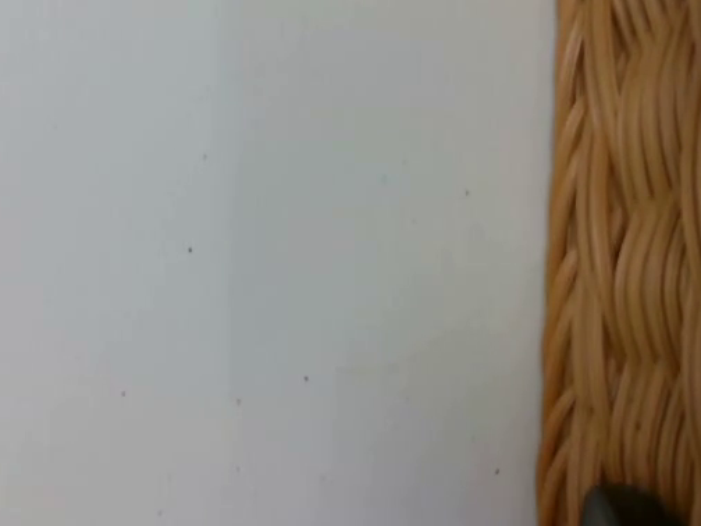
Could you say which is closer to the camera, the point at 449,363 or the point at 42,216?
the point at 42,216

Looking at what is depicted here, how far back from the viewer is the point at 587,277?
0.140 m

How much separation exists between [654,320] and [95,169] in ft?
0.278

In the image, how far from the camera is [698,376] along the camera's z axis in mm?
106

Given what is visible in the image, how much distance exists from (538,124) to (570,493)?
0.220 ft

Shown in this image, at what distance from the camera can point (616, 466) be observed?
5.06 inches

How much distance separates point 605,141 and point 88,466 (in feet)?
0.320

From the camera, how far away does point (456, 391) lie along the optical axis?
0.517ft

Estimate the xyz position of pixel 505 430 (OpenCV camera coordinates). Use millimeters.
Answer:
(29, 32, 160)

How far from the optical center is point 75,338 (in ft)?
0.441

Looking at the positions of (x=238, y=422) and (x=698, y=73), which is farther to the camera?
(x=238, y=422)

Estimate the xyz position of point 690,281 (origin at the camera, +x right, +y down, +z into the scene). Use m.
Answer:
(0.044, 0.002, 0.111)

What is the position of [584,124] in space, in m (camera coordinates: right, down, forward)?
(0.039, -0.023, 0.142)

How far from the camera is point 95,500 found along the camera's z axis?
0.137m

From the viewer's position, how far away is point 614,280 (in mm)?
132

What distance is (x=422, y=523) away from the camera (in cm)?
16.0

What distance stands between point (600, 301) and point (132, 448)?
80mm

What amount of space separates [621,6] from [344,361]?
2.87 inches

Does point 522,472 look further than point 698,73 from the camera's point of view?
Yes

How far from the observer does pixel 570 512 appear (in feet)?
0.480
